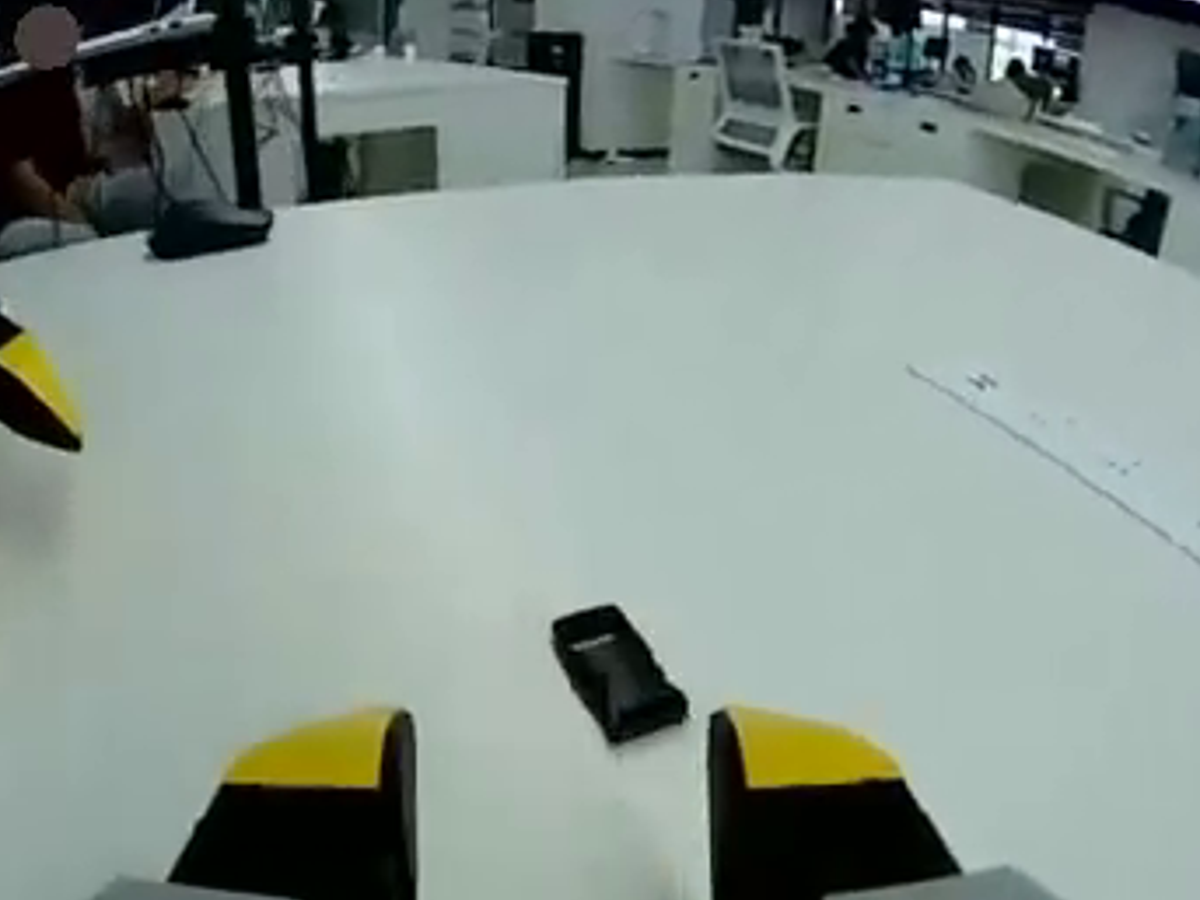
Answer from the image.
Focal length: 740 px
How much jaw opening does the small black plastic buckle @ (617, 674) require? Answer in cm. A rough figure will do. Use a full sentence.
Answer: The physical width of the small black plastic buckle @ (617, 674) comes out to 2cm.
Give me the depth of the white table @ (921, 618). Answer in cm. A rough figure will do. Use a full sentence.
Answer: The depth of the white table @ (921, 618) is 19cm.
Quick one: depth of the small black plastic buckle @ (617, 674)? Answer in cm. A rough figure will do. Use a full sentence.
Answer: From the viewpoint of this photo, the small black plastic buckle @ (617, 674) is 16cm away.
